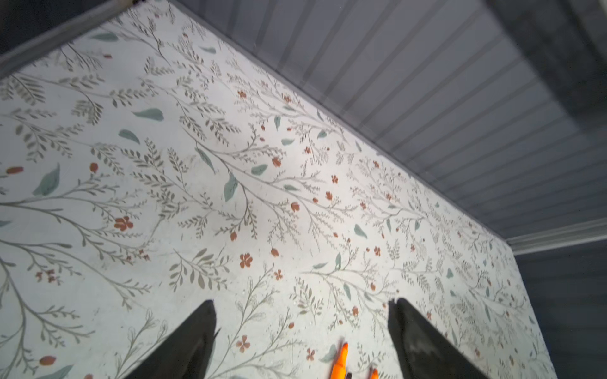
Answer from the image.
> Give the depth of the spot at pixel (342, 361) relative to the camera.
260 millimetres from the camera.
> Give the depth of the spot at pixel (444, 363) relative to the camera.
62 millimetres from the camera.
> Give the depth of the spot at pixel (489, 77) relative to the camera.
394 millimetres from the camera.
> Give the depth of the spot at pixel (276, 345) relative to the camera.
238 millimetres from the camera.
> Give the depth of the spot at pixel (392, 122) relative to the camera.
503 millimetres from the camera.
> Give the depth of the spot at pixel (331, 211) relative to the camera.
361 millimetres from the camera.
